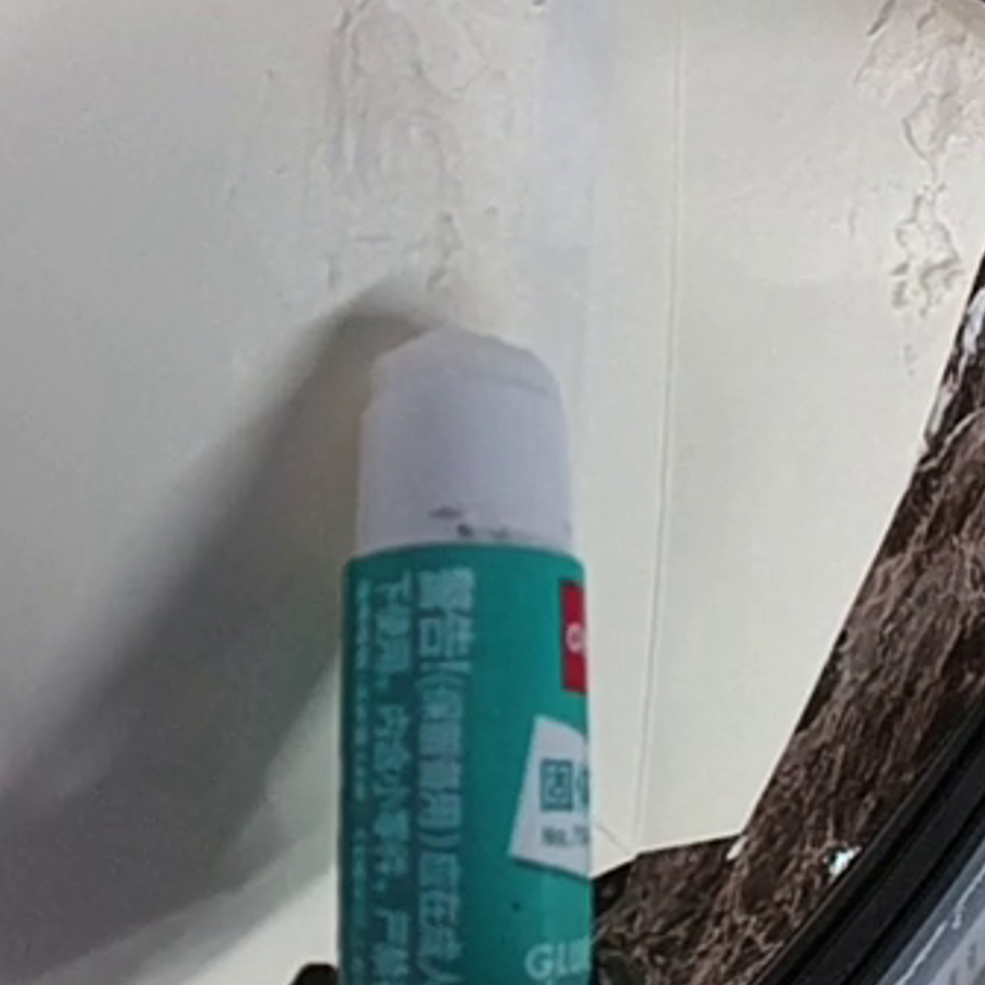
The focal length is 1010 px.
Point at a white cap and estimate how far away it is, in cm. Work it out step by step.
Pixel: (461, 420)
Edges: (362, 441), (567, 441)
Apparent size = 567 - 362 = 205 px
Physical size: about 1.9 cm
Distance = focal length * physical size / apparent size = 1010 * 1.9 / 205 = 9.4 cm
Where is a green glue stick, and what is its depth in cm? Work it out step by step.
Pixel: (461, 587)
Edges: (344, 747), (587, 747)
Apparent size = 587 - 344 = 243 px
Physical size: about 2.1 cm
Distance = focal length * physical size / apparent size = 1010 * 2.1 / 243 = 8.7 cm
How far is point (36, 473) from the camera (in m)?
0.088
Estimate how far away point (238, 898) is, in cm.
10.8
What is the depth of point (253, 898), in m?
0.109
